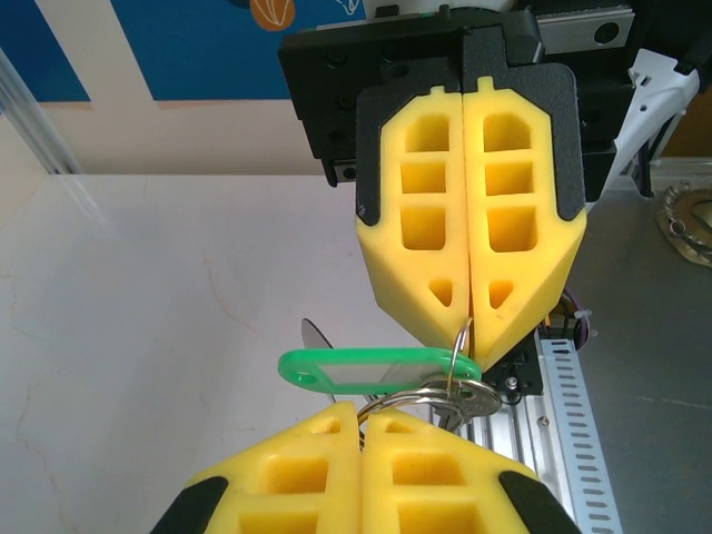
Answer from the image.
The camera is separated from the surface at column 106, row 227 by 71.0 cm.
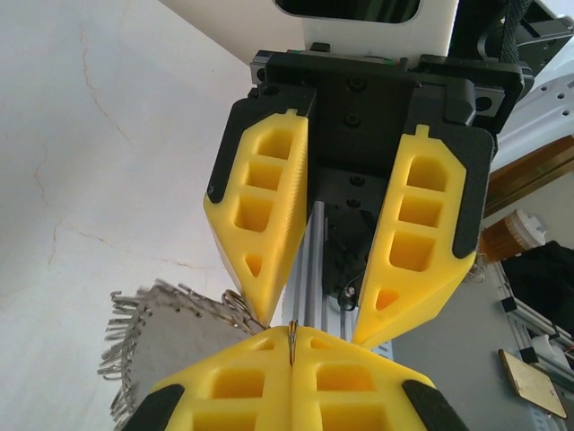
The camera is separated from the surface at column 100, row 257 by 29.4 cm.
